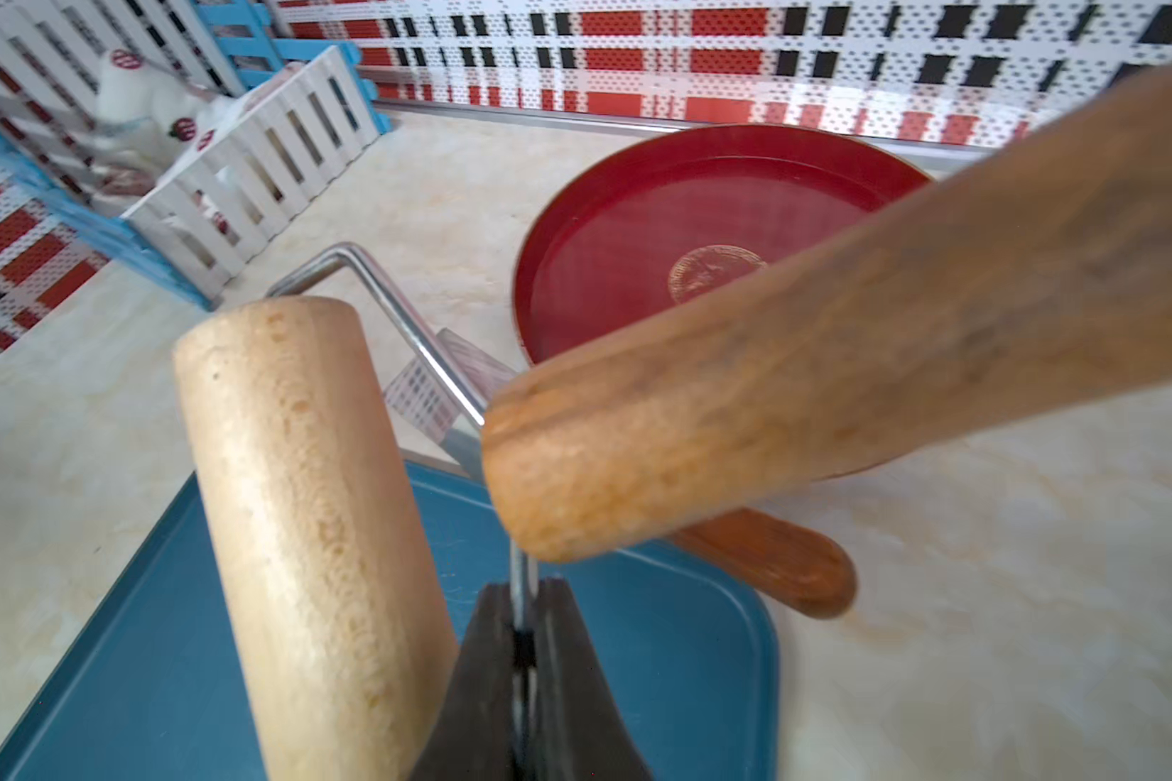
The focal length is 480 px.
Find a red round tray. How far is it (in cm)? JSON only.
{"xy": [707, 202], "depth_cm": 39.5}
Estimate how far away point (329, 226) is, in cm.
51.3
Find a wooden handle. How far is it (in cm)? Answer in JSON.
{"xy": [787, 560], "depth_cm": 16.0}
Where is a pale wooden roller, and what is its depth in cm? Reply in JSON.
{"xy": [346, 646], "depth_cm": 8.9}
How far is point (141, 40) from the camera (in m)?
0.592
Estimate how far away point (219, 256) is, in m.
0.486
